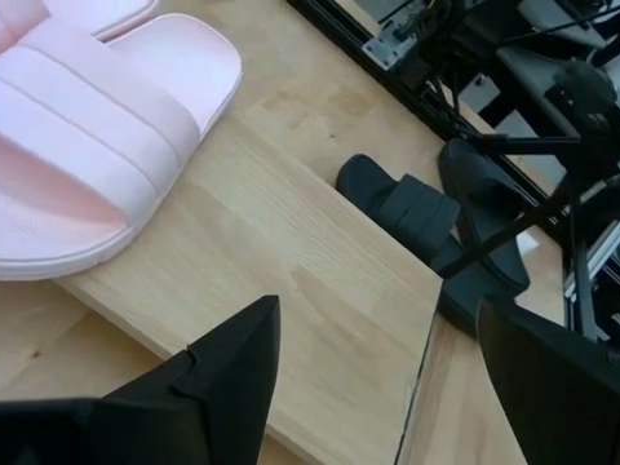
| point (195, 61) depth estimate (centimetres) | 31.1 |
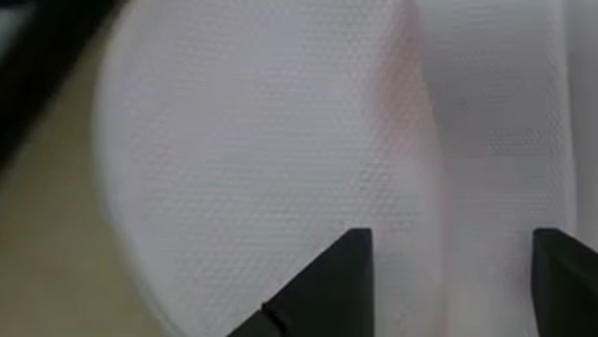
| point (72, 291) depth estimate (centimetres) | 13.3 |
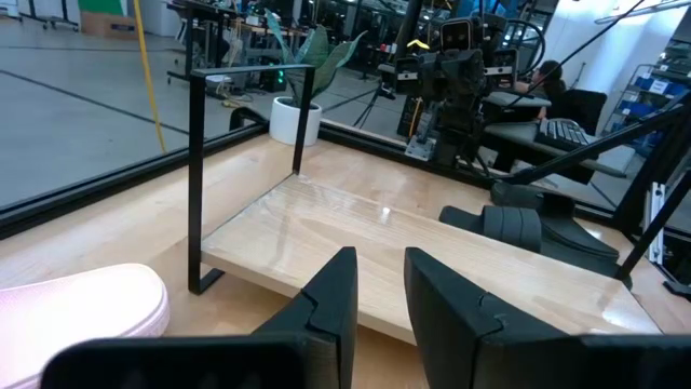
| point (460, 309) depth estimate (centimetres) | 6.7 |
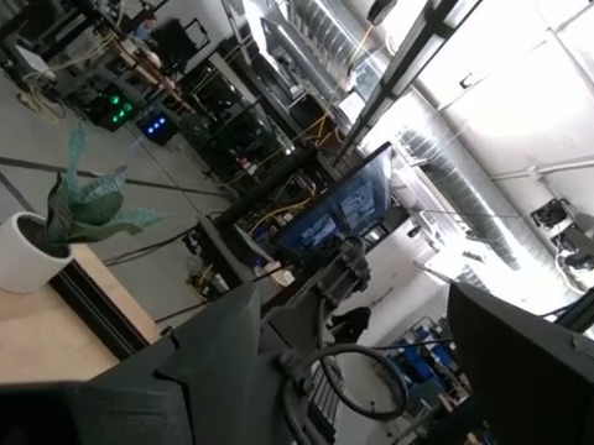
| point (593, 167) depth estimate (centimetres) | 287.5 |
